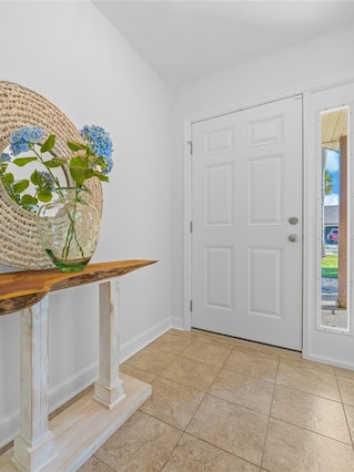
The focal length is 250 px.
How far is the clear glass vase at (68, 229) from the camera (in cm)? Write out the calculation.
Edge pixels: (68, 187), (68, 271)
Actual span ≈ 34.4 cm
Apparent span = 271 − 187 = 84 px
Depth = focal length × actual span ÷ apparent span = 250 × 34.4 ÷ 84 = 102.4 cm
